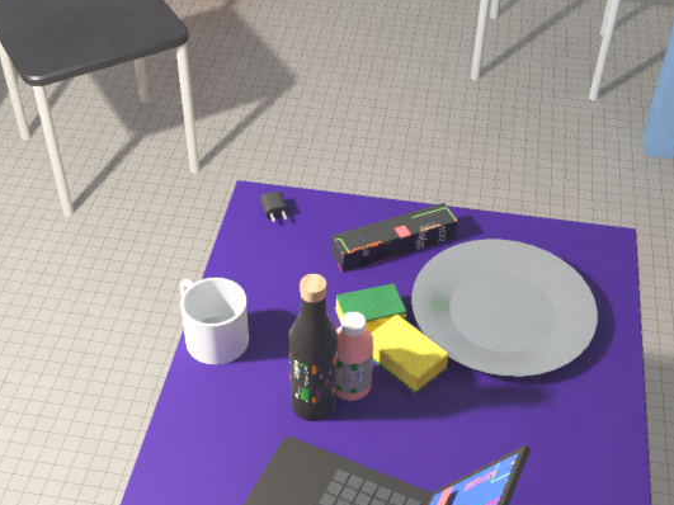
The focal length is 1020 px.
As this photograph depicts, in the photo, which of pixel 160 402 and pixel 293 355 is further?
pixel 160 402

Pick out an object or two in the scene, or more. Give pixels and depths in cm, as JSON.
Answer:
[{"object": "plate", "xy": [504, 307], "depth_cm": 146.5}, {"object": "bottle", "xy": [354, 357], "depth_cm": 128.6}, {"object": "sponge", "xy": [372, 305], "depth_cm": 142.8}]

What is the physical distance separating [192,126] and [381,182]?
55.8 cm

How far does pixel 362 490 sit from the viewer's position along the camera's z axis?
123.6 cm

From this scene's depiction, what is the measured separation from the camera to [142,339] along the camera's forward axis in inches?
98.28

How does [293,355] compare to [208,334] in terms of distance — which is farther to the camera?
[208,334]

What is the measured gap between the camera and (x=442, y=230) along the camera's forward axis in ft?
5.071

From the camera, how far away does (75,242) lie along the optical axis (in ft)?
8.964

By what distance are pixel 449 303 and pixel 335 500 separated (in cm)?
37.0

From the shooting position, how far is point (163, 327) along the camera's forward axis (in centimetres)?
252.3

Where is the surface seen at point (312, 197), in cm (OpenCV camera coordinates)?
(-3.9, -8.9, 163.5)

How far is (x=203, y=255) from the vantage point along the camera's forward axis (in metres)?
2.705

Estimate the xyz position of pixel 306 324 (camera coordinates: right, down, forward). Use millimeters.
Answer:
(-36, 85, 1211)

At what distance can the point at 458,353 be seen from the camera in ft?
4.552

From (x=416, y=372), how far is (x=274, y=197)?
0.410 m

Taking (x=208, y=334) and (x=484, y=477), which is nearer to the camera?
(x=484, y=477)

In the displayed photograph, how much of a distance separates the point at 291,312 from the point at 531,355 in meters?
0.343

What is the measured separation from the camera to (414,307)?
4.722 feet
